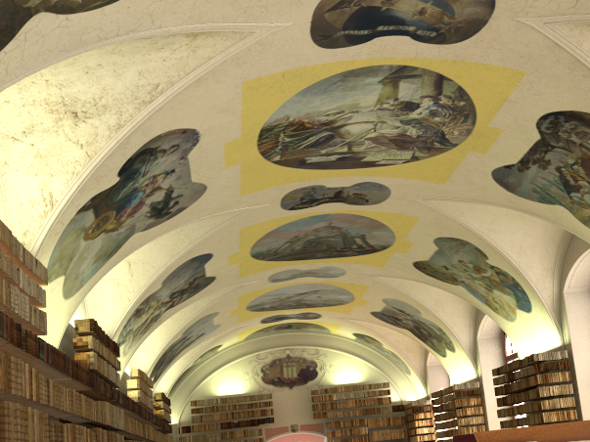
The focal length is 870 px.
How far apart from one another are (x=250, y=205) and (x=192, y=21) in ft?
27.6

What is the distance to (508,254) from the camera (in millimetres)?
20390

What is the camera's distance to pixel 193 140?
1371 centimetres

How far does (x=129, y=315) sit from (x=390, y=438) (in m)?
19.1

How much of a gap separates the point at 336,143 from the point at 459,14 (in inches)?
189

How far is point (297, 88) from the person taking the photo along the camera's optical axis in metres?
13.3

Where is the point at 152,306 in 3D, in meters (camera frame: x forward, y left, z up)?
(21.65, 3.50, -2.12)

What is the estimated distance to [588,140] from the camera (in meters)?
14.1

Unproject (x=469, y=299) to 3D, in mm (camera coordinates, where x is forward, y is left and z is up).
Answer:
(24688, -5029, -2270)

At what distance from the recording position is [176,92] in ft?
38.8

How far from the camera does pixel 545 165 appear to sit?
1560cm

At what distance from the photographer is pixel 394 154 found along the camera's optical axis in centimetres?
1665

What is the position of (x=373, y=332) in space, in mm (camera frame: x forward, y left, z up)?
(35122, -3193, -4575)

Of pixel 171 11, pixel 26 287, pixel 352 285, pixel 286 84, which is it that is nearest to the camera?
pixel 171 11

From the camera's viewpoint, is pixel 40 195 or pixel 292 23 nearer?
pixel 292 23

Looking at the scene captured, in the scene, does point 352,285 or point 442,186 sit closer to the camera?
point 442,186

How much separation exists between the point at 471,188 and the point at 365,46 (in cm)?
629

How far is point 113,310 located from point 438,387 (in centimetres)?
1937

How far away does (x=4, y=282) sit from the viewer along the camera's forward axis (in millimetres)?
9840

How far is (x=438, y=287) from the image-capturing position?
996 inches

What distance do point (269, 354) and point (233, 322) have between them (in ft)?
20.0

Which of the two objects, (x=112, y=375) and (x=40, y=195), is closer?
(x=40, y=195)

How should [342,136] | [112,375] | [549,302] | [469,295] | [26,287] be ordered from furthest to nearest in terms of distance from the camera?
[469,295] → [549,302] → [112,375] → [342,136] → [26,287]
